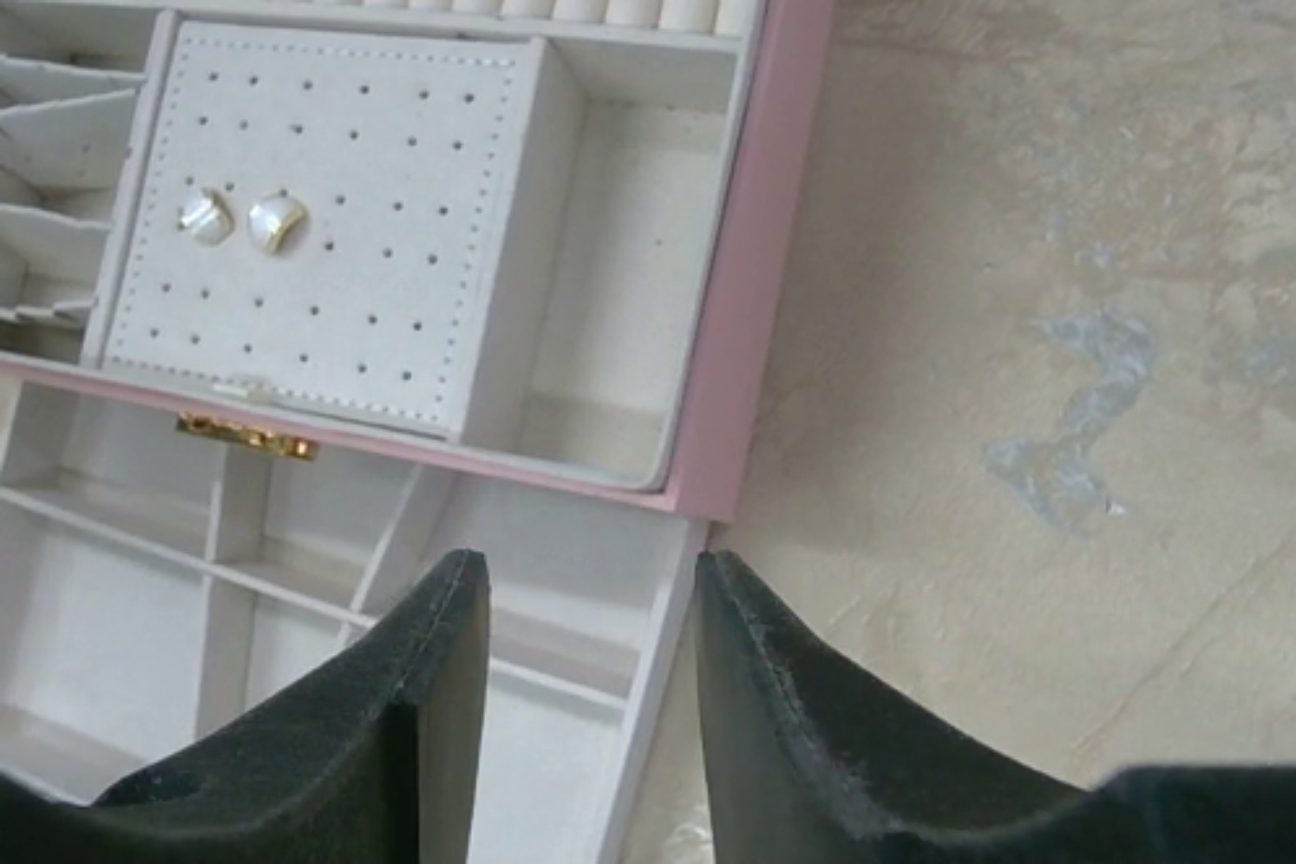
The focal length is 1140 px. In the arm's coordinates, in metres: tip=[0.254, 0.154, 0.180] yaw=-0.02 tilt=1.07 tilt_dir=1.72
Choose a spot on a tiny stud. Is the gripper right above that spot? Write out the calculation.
Tiny stud: pixel (277, 212)
Going straight down, the gripper lands at: (777, 598)
Gap right in the image ~ -0.107 m
Gap up in the image ~ 0.092 m
Image right, in the arm's axes = (cos(yaw), sin(yaw)) = (cos(-0.02), sin(-0.02)) = (1.000, -0.020)
Image up, in the arm's axes = (-sin(yaw), cos(yaw)) = (0.020, 1.000)
Move = gap right * image right + gap up * image up = -0.107 * (1.000, -0.020) + 0.092 * (0.020, 1.000) = (-0.105, 0.094) m
Target = tip + move = (0.254, 0.154) + (-0.105, 0.094) = (0.149, 0.248) m
Length of the move = sqrt((-0.105)**2 + 0.094**2) = 0.141 m
Lined up (within 0.02 m)? 0.141 >= 0.02, so no
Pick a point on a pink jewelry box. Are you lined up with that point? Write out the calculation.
Pink jewelry box: pixel (217, 555)
Going straight down, the gripper lands at: (777, 598)
Gap right in the image ~ -0.158 m
Gap up in the image ~ 0.013 m
Image right, in the arm's axes = (cos(yaw), sin(yaw)) = (cos(-0.02), sin(-0.02)) = (1.000, -0.020)
Image up, in the arm's axes = (-sin(yaw), cos(yaw)) = (0.020, 1.000)
Move = gap right * image right + gap up * image up = -0.158 * (1.000, -0.020) + 0.013 * (0.020, 1.000) = (-0.158, 0.016) m
Target = tip + move = (0.254, 0.154) + (-0.158, 0.016) = (0.096, 0.170) m
Length of the move = sqrt((-0.158)**2 + 0.016**2) = 0.159 m
Lined up (within 0.02 m)? 0.159 >= 0.02, so no
